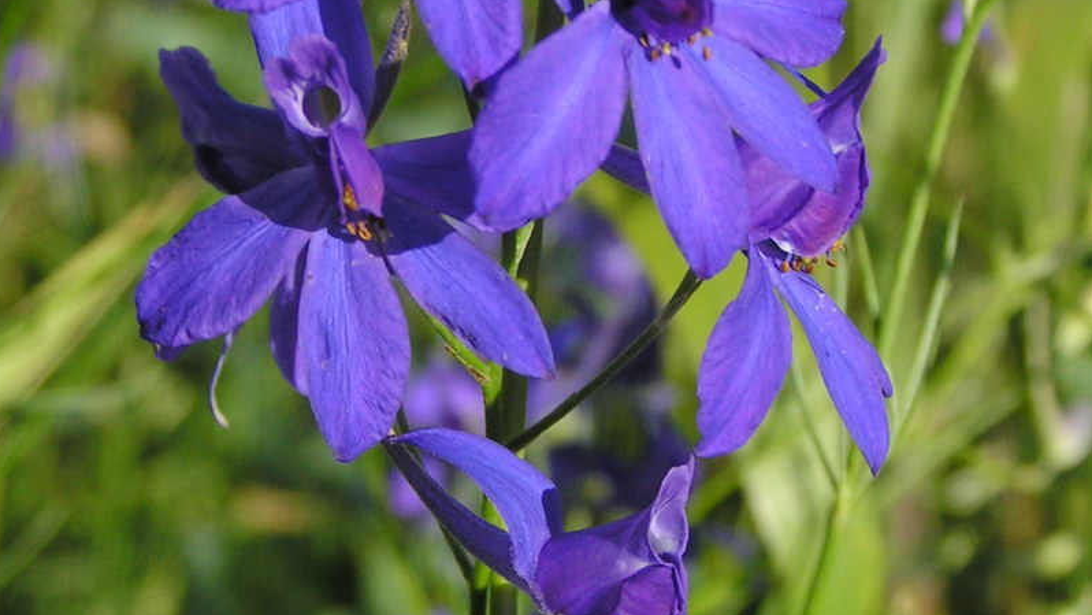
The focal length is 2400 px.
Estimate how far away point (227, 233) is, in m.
0.147
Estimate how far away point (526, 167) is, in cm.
13.3
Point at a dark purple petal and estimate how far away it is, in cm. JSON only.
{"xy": [550, 121], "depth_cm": 13.5}
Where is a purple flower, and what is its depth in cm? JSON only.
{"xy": [657, 23], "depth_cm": 14.2}
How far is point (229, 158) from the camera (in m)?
0.148
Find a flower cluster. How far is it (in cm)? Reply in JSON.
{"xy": [520, 167], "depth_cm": 13.3}
